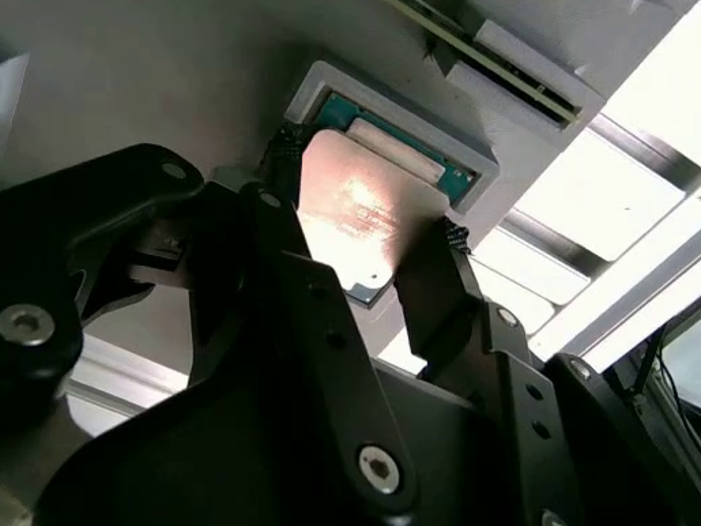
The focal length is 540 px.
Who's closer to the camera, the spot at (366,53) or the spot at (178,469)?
spot at (178,469)
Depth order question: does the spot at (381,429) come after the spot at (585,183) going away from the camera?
No.
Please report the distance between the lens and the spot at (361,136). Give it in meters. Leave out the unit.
0.138
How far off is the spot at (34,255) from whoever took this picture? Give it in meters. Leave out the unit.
0.072
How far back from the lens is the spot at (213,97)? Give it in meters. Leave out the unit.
0.145
